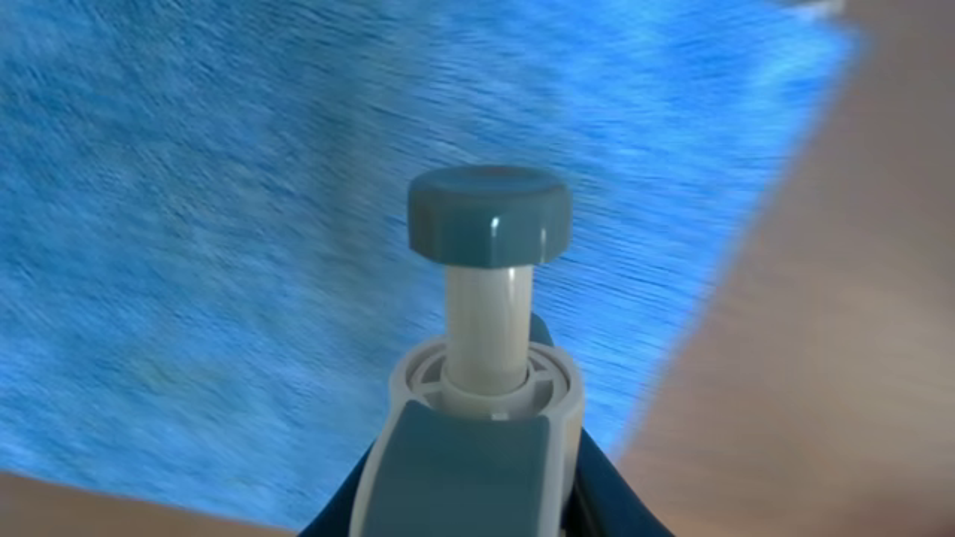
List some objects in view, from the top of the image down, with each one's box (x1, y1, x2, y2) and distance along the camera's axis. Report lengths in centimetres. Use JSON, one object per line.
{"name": "blue towel", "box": [0, 0, 851, 527], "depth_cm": 20.5}
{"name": "white plastic object", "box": [446, 266, 533, 395], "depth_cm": 7.6}

